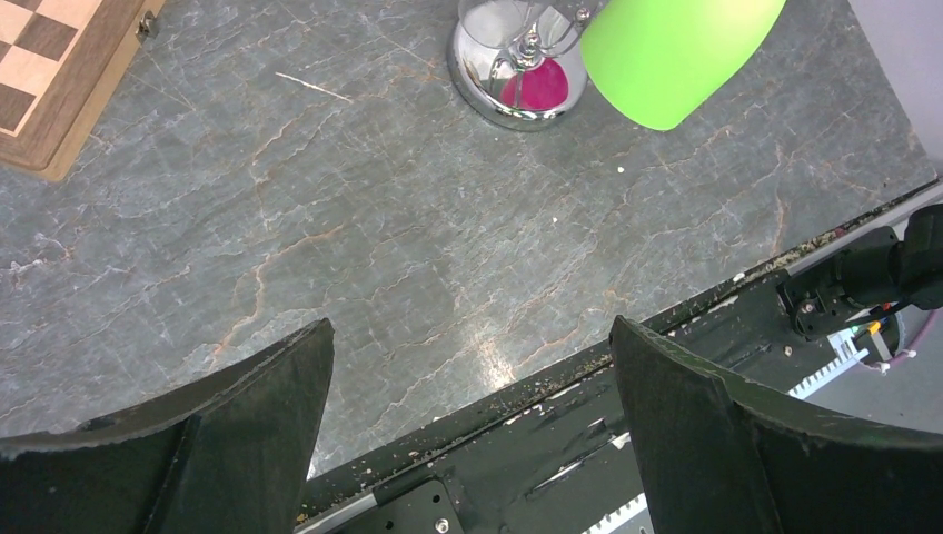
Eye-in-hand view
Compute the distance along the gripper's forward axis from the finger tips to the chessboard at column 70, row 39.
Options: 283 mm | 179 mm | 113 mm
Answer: 283 mm
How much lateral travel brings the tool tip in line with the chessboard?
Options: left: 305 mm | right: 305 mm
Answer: left: 305 mm
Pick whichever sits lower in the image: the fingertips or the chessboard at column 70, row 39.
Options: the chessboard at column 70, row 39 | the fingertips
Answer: the fingertips
